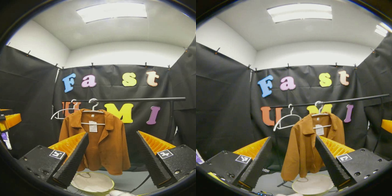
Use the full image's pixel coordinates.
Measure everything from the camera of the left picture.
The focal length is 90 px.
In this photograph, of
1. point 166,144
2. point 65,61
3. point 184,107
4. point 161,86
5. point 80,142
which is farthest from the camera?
point 65,61

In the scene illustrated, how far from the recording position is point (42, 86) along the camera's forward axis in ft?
3.895

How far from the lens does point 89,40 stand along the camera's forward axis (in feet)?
5.731

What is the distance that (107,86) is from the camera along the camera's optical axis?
4.070 ft

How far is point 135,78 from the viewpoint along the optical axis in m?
1.122

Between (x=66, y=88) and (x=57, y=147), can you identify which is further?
(x=66, y=88)

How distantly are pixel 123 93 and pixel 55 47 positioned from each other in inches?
80.50

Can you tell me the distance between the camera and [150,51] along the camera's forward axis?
137.3 centimetres

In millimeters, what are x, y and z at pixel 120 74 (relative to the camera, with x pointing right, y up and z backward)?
(312, 394, -1196)

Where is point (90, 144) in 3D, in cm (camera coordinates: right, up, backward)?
(-6.8, -38.1, -54.8)

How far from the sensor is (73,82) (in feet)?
4.594

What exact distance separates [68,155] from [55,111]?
1.474m

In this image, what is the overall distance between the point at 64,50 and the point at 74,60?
1.652 feet

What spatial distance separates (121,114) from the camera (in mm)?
1128

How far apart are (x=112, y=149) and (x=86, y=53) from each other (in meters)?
2.186

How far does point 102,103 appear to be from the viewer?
4.010 ft

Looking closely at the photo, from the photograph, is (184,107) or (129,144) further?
(129,144)
